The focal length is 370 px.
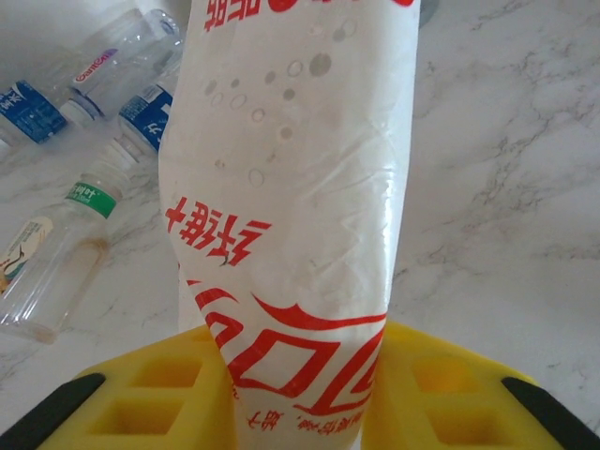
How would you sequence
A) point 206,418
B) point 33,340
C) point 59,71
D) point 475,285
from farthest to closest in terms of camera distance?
point 59,71
point 33,340
point 475,285
point 206,418

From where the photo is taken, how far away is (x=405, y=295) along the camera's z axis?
0.260 m

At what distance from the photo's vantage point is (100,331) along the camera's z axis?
0.994ft

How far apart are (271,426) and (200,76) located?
0.263ft

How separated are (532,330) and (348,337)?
0.712 feet

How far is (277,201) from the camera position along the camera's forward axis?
2.80 inches

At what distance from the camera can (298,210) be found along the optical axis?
2.74 inches

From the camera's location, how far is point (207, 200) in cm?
7.8

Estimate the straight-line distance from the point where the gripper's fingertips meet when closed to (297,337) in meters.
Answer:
0.029

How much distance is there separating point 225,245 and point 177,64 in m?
0.491

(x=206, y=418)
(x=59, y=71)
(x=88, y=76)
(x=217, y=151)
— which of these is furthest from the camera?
(x=59, y=71)

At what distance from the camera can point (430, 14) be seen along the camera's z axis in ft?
1.348

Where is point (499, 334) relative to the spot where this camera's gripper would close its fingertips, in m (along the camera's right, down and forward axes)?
(0.127, 0.041, 0.138)

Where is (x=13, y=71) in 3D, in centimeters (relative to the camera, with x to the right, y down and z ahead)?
(-36.1, -19.2, 46.0)

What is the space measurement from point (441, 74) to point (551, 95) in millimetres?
99

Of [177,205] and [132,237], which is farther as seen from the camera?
[132,237]

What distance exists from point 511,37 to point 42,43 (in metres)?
0.547

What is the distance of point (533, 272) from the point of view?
247 millimetres

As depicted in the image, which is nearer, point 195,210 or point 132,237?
point 195,210

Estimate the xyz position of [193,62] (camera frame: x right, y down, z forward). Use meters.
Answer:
(-0.026, -0.040, 0.090)

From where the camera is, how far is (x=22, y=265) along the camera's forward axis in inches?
11.06

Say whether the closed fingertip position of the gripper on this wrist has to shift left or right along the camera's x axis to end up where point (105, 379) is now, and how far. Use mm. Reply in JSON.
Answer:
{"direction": "left", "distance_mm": 35}

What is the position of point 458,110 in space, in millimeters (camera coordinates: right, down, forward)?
(147, -104, 335)

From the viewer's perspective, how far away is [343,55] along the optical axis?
0.227 feet

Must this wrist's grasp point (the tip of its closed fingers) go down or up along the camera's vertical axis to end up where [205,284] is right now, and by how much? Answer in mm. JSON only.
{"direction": "up", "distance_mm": 17}

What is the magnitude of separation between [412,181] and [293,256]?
0.261m
